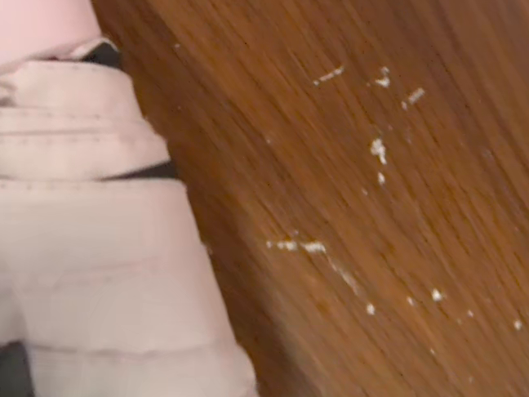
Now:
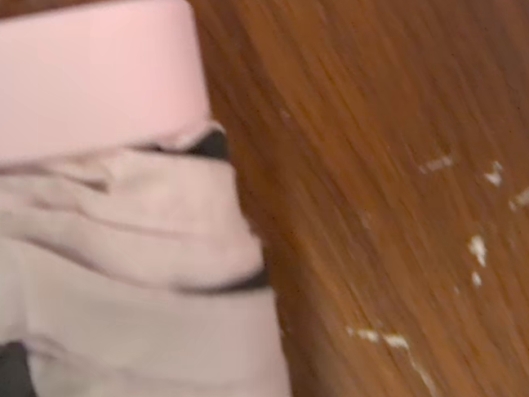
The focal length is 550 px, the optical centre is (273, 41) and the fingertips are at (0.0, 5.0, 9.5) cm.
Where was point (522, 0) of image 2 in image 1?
out of view
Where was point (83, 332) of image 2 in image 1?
[5, 242]
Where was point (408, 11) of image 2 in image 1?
out of view
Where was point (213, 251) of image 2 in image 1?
[122, 142]
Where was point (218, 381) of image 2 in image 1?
[143, 256]
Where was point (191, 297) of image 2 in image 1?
[108, 184]
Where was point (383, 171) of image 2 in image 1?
[278, 88]
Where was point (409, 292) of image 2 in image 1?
[319, 199]
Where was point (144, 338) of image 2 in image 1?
[67, 232]
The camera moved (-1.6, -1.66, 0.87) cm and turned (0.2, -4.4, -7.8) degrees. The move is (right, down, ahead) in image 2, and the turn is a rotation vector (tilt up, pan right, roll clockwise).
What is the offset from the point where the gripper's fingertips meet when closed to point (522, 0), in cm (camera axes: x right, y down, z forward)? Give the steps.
Same point in image 1: out of view, so can't triangulate
Estimated depth ≈ 13.5 cm
Right of the camera = (x − centre x) × depth / focal length = (522 − 273) × 13.5 / 550 = 6.1 cm
Down from the camera = (y − centre y) × depth / focal length = (0 − 41) × 13.5 / 550 = -1.0 cm
Offset = (right, down, depth) − fingertips = (6.1, -1.0, 13.5) − (0.0, 5.0, 9.5) = (6.1, -6.0, 4.0) cm
If I closed now, would that point be between the fingertips? no
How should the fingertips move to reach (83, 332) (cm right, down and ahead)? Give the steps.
Same point in image 1: (5, 242)
Lens distortion: small
With the camera's turn undone = (5, 242) rotated by (-0.2, 4.4, 7.8) degrees = (31, 203)
Shift in y = 203 − 332 = -129 px
Pixels from centre = 203 − 41 = 162 px
Depth = (focal length × move down − pixels from centre × move ahead) / shift = (550 × (-1.66) − 162 × 0.87) / (-129) = (-913 − 140.94) / (-129) = -1053.94 / (-129) = 8.2 cm
Right of the camera ≈ -2.8 cm
Down from the camera ≈ 4.0 cm
Offset = (right, down, depth) − fingertips = (-2.8, 4.0, 8.2) − (0.0, 5.0, 9.5) = (-2.8, -1.0, -1.3) cm
If I closed now, would that point be between the fingertips? maybe
